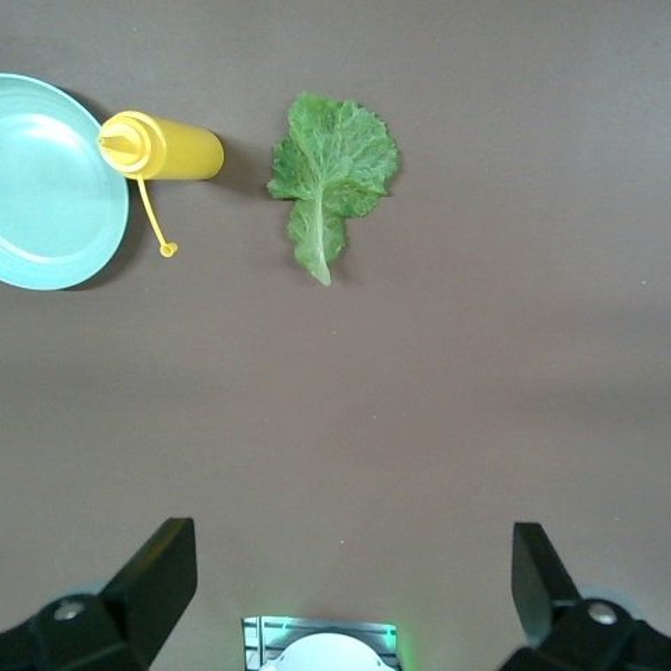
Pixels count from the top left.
> In a left-right flipped copy of this image, is the gripper to the left or right of the yellow squeeze bottle at column 144, row 146?
[A] right [B] left
B
> If the gripper swept sideways toward the yellow squeeze bottle at column 144, row 146, which of its sides, right or left, would the gripper reach last, as seen from the camera?
[A] right [B] left
B
